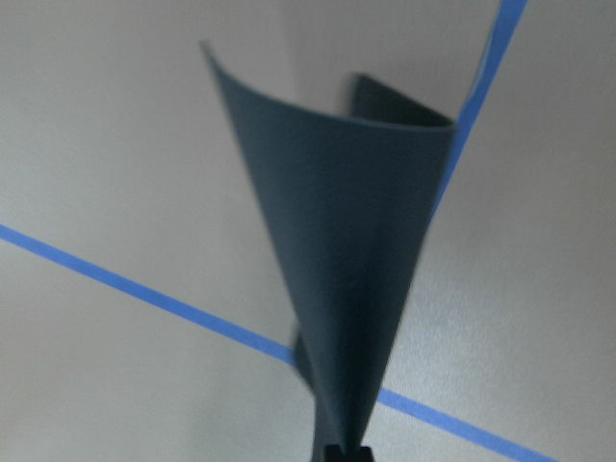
what is the distance from camera to the point at [123, 383] minus the distance to the point at [573, 264]
1. 191 millimeters
2. 97 millimeters
3. 136 millimeters
2. 97 millimeters
What's the distance to the point at [204, 401] from the camera position?
1. 72 millimeters
2. 555 millimeters
3. 142 millimeters
4. 281 millimeters
4. 281 millimeters
Depth reading at the point at [134, 369]?
1. 195 millimeters
2. 428 millimeters
3. 289 millimeters
4. 635 millimeters
3. 289 millimeters
